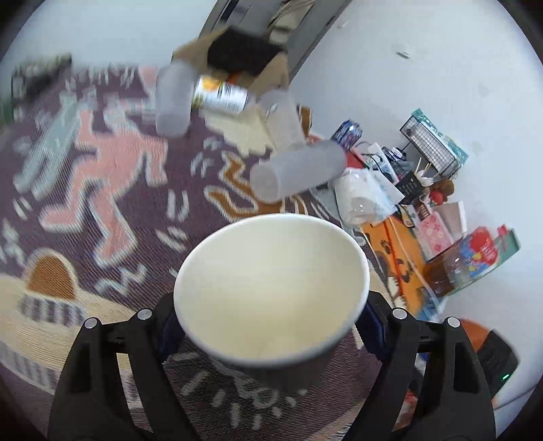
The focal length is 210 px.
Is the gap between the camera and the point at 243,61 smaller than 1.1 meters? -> yes
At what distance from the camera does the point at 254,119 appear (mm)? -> That's 442 millimeters.
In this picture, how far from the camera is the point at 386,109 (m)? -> 0.875 meters from the camera.
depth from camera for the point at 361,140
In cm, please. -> Close to 102.0 centimeters.
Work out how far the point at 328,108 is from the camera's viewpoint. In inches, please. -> 48.4 inches, roughly.
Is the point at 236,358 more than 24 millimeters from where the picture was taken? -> yes
